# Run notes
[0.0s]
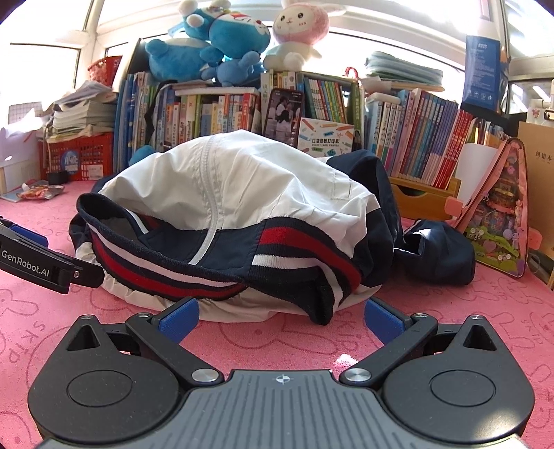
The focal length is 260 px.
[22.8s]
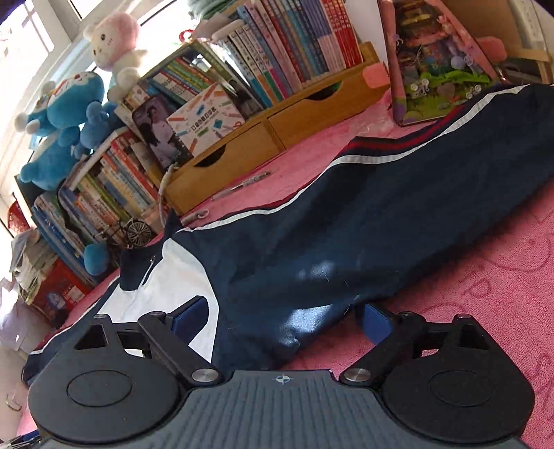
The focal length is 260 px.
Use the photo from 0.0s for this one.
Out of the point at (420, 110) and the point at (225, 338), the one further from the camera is the point at (420, 110).
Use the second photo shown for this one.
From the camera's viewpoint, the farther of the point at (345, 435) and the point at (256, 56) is the point at (256, 56).
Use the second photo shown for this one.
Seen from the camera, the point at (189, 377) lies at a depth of 55 mm.
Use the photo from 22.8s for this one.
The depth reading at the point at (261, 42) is 367 mm.
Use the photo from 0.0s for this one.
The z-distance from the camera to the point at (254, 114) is 532 mm.
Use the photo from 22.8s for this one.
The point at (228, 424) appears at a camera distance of 40 mm.
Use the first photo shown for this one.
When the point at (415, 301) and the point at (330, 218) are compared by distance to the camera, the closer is the point at (330, 218).
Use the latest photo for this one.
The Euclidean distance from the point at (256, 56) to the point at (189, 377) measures 480 mm.
